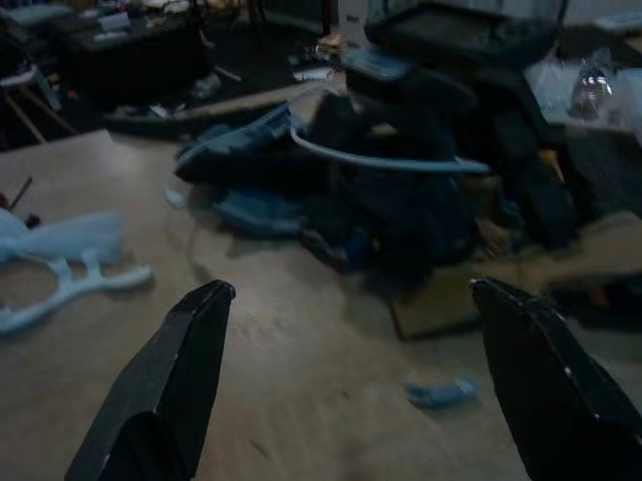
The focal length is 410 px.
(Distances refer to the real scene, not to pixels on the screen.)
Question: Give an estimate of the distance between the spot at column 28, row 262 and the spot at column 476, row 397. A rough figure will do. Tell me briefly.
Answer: Around 32 cm.

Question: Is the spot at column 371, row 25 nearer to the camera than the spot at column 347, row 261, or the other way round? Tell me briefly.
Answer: The spot at column 347, row 261 is in front.

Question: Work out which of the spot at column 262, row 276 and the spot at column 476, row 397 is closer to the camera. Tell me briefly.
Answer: Pretty sure it's the spot at column 476, row 397.

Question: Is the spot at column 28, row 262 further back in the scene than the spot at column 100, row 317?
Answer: yes

